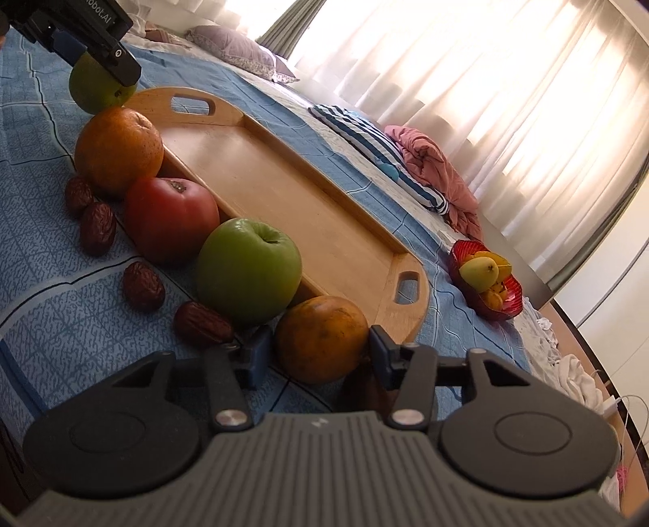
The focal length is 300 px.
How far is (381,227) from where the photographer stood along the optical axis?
0.408 meters

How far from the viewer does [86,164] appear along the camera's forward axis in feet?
0.436

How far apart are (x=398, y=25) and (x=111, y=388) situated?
6.288ft

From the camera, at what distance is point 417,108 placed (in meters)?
1.473

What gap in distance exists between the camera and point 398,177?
1084 millimetres

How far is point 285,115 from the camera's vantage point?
667 millimetres

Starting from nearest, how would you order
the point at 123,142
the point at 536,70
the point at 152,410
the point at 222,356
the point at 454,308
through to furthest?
the point at 152,410
the point at 222,356
the point at 123,142
the point at 454,308
the point at 536,70

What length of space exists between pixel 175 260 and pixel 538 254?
187.9cm

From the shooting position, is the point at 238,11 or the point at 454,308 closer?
the point at 454,308

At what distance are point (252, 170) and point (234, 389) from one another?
28.3cm

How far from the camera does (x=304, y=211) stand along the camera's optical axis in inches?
12.61

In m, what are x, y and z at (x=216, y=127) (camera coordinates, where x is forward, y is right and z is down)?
(0.347, -0.133, -0.167)

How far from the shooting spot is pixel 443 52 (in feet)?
4.240

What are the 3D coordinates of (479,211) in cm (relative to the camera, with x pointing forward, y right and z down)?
(150.4, 88.0, -26.2)

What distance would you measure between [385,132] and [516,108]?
0.818m

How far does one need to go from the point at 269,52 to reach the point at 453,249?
4.715 feet

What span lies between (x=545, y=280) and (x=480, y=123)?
1005mm

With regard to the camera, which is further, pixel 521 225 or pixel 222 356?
pixel 521 225

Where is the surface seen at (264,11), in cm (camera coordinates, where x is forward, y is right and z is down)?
(127.7, -31.9, -140.7)

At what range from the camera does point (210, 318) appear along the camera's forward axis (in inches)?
5.11

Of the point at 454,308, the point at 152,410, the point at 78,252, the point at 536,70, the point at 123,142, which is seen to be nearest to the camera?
the point at 152,410

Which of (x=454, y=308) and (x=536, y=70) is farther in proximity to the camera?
(x=536, y=70)

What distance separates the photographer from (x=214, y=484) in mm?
37
